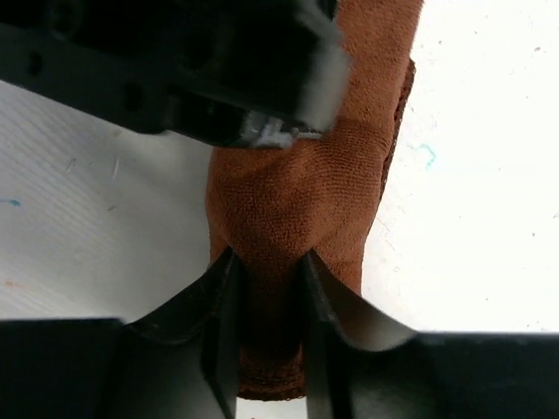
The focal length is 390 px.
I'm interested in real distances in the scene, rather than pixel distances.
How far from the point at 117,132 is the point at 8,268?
73 millimetres

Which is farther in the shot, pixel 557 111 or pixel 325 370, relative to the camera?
pixel 557 111

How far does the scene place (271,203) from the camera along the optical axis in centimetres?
12.3

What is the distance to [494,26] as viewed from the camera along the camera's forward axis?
0.194m

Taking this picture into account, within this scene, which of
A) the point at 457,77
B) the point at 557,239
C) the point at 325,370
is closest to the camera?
the point at 325,370

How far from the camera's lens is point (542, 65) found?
208 millimetres

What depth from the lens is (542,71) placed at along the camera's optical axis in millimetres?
209

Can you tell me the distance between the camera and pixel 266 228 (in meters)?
0.124

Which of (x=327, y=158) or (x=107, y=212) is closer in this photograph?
(x=327, y=158)

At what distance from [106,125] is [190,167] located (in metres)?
0.037

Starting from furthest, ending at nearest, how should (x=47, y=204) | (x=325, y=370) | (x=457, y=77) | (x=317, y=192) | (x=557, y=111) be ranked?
(x=557, y=111), (x=457, y=77), (x=47, y=204), (x=317, y=192), (x=325, y=370)

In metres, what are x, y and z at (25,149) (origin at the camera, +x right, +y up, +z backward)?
(-0.099, 0.023, -0.150)

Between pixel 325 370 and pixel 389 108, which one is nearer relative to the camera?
pixel 325 370

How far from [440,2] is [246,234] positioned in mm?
147

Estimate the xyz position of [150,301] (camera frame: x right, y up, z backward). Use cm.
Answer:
(-6.0, -4.3, -18.1)

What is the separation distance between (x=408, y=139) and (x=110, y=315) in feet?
0.544

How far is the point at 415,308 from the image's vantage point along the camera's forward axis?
0.228 metres

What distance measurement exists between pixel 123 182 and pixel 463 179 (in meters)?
0.173

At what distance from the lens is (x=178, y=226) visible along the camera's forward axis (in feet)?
0.575

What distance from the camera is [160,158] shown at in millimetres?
165

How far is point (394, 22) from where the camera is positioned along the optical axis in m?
0.124

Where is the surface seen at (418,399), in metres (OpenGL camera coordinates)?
(0.013, -0.017, -0.036)

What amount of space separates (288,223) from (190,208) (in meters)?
0.066
